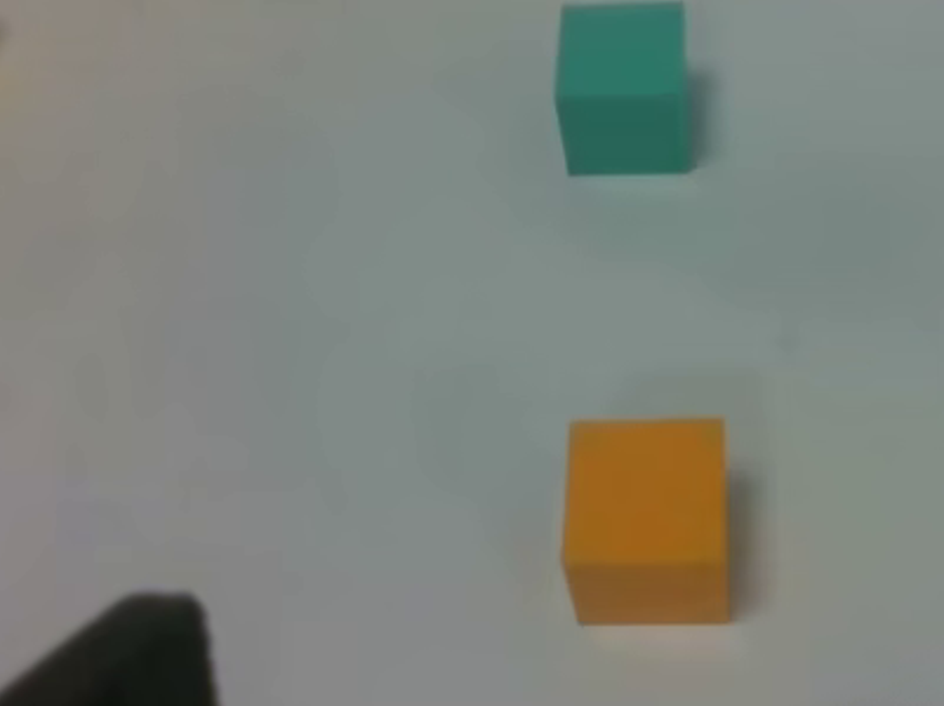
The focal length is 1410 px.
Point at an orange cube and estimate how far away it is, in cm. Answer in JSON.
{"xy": [648, 518], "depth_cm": 34.9}
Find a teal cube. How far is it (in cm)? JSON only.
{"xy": [625, 88], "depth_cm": 44.1}
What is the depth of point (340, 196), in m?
0.473
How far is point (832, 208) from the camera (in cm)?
45.8
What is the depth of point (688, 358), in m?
0.424
